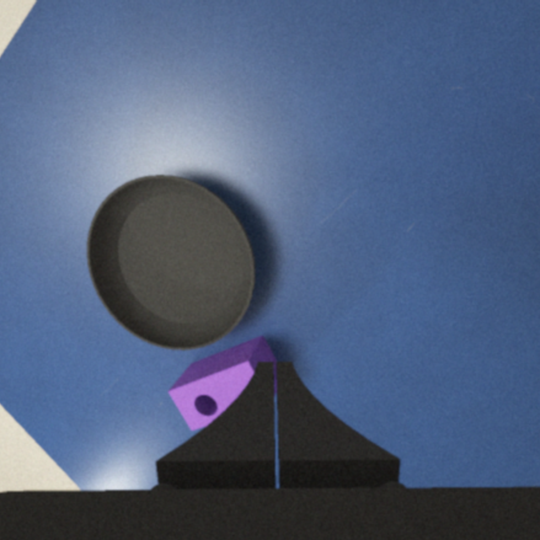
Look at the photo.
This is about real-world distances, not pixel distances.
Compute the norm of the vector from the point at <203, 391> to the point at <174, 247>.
13cm
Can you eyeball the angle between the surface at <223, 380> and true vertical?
90 degrees
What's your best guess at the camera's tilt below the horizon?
71 degrees
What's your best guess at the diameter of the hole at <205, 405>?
2cm
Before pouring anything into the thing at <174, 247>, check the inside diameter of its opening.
14cm
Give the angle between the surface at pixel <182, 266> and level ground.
0 degrees
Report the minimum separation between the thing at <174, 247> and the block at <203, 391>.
2cm
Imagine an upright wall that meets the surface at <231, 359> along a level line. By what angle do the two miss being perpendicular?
90 degrees
